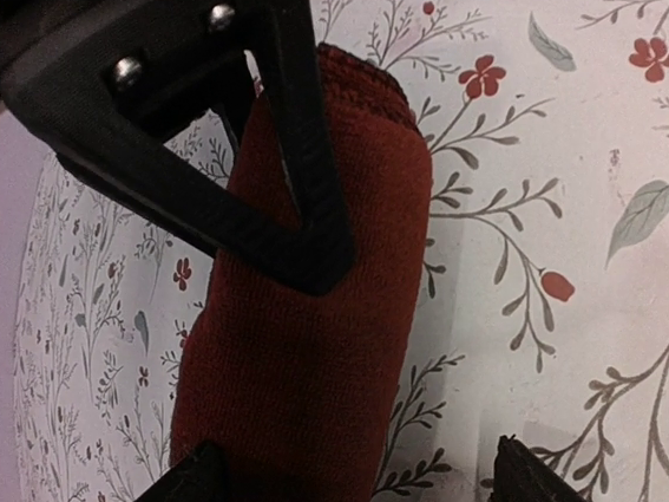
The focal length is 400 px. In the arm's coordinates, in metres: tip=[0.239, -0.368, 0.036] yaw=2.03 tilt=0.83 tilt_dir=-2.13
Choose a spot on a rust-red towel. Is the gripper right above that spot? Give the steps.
Rust-red towel: pixel (289, 375)
Going straight down, the gripper lands at: (365, 461)
Gap right in the image ≈ -0.011 m
Gap up in the image ≈ 0.023 m
Image right, in the arm's axes = (cos(yaw), sin(yaw)) = (cos(2.03), sin(2.03)) = (-0.443, 0.896)
Image up, in the arm's axes = (-sin(yaw), cos(yaw)) = (-0.896, -0.443)
Move = gap right × image right + gap up × image up = -0.011 × (-0.443, 0.896) + 0.023 × (-0.896, -0.443) = (-0.016, -0.020) m
Goal = tip + move = (0.239, -0.368) + (-0.016, -0.020) = (0.223, -0.388) m
Length of the move = √((-0.016)² + (-0.020)²) = 0.026 m
Lined up (within 0.02 m)? 0.026 ≥ 0.02, so no
